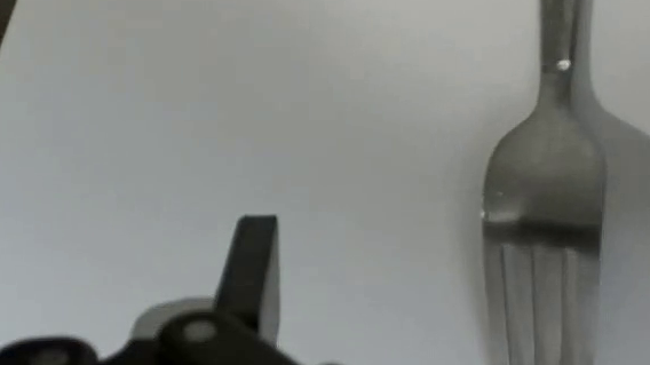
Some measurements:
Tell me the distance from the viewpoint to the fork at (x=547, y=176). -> 18.9 centimetres.
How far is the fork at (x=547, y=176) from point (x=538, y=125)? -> 1.2 centimetres.
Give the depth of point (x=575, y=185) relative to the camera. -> 18.6 centimetres.
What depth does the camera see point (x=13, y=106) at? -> 23.7 centimetres.
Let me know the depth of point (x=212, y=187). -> 22.0 centimetres.
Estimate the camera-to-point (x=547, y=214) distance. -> 18.9 centimetres.
